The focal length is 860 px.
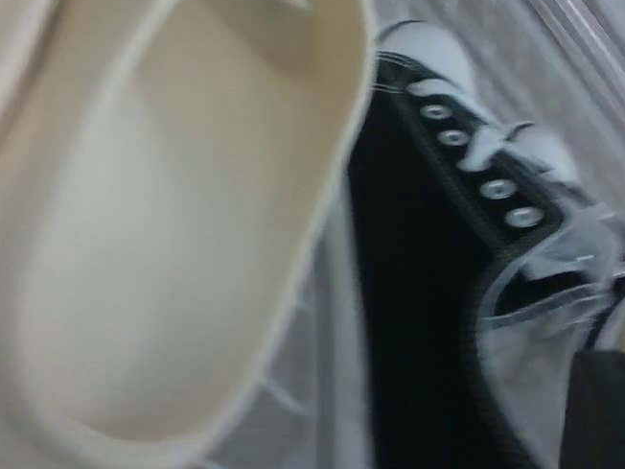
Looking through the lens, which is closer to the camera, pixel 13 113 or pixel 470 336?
pixel 13 113

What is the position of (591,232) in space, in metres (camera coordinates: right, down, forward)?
(0.095, -0.001, 0.289)

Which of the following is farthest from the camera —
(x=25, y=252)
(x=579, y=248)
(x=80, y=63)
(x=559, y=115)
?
(x=559, y=115)

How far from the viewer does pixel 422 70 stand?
342 millimetres

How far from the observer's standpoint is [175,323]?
9.34 inches

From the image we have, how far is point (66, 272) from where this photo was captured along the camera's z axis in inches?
8.55

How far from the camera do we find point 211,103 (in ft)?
0.972

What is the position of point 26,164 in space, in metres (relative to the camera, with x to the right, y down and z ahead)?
(-0.069, -0.017, 0.214)

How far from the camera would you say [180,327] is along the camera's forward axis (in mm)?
237

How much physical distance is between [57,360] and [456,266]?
0.442 ft

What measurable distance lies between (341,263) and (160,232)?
0.288ft

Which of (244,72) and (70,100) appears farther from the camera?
(244,72)

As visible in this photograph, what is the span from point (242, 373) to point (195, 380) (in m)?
0.013

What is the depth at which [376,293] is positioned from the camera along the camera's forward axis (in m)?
0.298

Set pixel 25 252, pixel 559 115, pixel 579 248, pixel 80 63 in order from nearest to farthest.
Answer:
pixel 25 252
pixel 80 63
pixel 579 248
pixel 559 115

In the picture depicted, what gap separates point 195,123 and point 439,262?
0.093 meters

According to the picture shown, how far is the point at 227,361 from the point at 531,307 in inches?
4.14

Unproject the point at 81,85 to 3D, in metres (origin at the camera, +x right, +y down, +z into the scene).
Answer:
(-0.060, -0.039, 0.228)

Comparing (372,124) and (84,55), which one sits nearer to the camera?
(84,55)

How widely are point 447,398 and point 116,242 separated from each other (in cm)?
10.9

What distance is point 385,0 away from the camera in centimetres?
52.8

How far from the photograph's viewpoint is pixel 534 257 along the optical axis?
28.0cm

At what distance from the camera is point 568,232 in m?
0.285
